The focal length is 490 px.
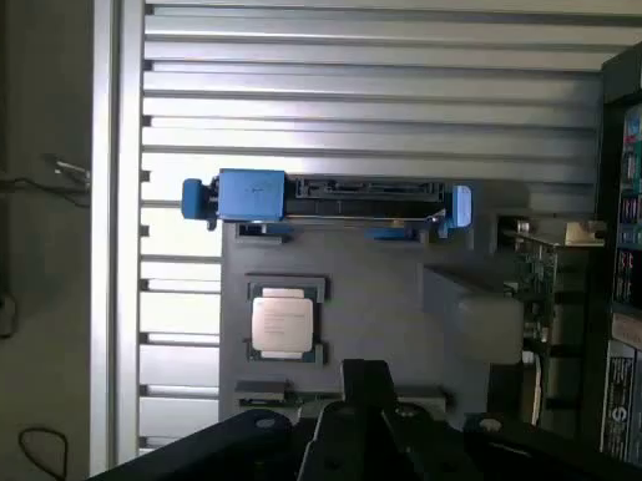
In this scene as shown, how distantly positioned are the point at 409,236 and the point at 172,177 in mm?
177

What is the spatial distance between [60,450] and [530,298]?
4.465 ft

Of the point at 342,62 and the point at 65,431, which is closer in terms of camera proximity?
the point at 342,62

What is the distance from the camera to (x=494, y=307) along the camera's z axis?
0.210 m

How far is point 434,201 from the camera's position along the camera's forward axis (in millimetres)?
198

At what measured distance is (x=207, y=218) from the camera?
0.669ft

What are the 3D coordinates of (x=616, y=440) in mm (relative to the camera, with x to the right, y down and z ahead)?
(206, 139, 337)

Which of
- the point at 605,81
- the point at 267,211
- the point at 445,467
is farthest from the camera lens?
the point at 605,81

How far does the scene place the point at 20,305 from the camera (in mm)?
1246

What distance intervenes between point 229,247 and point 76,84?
1.086 meters

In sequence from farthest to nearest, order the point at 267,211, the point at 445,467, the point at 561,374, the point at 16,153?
1. the point at 16,153
2. the point at 561,374
3. the point at 267,211
4. the point at 445,467

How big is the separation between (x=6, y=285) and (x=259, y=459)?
1.394m

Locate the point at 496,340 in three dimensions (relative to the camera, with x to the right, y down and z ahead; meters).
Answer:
(0.075, 0.043, 0.210)

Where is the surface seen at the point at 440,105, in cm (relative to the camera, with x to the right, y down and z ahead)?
(8.6, -9.8, 35.3)

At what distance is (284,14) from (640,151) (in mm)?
257

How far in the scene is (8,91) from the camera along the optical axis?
1219 mm

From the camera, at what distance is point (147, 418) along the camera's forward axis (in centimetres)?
37.1

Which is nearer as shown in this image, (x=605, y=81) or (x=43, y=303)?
(x=605, y=81)

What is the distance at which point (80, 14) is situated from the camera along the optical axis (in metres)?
1.205

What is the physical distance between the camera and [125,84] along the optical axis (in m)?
0.361

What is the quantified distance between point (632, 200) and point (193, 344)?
0.319 metres

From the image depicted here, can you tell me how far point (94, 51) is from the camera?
0.359m

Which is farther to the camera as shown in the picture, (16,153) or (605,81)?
(16,153)
